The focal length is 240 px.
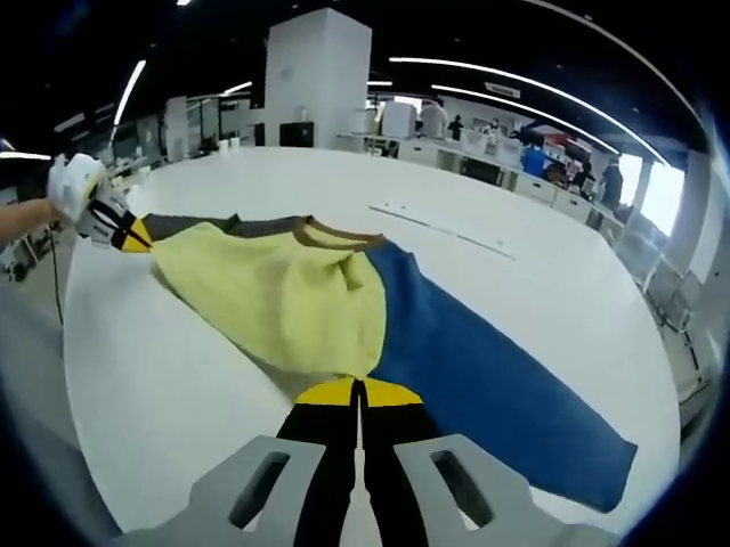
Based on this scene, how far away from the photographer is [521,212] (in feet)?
1.849

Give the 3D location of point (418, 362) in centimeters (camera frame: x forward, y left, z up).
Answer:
(18.3, -4.7, -7.2)

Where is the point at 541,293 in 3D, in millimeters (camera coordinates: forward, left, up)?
(271, -256, -27)

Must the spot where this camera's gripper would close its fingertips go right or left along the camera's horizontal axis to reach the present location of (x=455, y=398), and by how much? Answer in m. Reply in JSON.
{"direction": "right", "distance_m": 0.062}

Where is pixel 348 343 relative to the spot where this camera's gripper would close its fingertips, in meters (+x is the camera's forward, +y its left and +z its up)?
(0.060, 0.021, 0.000)

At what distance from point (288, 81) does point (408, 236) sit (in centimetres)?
319.7

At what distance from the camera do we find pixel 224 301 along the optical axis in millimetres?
217

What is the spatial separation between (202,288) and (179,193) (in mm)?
563

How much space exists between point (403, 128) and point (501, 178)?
1.468 meters

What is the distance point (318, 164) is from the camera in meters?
0.775

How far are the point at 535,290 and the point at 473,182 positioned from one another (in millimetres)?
622

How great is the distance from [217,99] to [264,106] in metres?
3.546

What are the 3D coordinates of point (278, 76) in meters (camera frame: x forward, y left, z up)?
(2.236, 1.064, 2.592)

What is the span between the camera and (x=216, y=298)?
21.9cm

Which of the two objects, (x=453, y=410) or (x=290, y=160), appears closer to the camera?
(x=453, y=410)

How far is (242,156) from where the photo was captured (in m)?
0.997

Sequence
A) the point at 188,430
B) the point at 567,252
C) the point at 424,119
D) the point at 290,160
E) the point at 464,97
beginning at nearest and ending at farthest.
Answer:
the point at 188,430 < the point at 567,252 < the point at 290,160 < the point at 424,119 < the point at 464,97

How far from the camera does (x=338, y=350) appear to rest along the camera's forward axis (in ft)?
0.598

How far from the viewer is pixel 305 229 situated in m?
0.356

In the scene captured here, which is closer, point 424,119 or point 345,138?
point 345,138

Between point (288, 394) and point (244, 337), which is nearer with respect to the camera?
point (288, 394)

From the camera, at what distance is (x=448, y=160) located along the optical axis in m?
2.310

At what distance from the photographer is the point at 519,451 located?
0.369 feet

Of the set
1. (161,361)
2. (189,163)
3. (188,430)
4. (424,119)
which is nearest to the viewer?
(188,430)

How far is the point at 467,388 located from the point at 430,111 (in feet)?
14.044

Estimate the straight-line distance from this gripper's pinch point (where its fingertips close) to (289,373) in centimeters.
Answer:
8.1

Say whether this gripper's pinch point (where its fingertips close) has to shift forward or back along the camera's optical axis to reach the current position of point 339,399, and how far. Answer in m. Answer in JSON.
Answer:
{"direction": "back", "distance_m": 0.041}
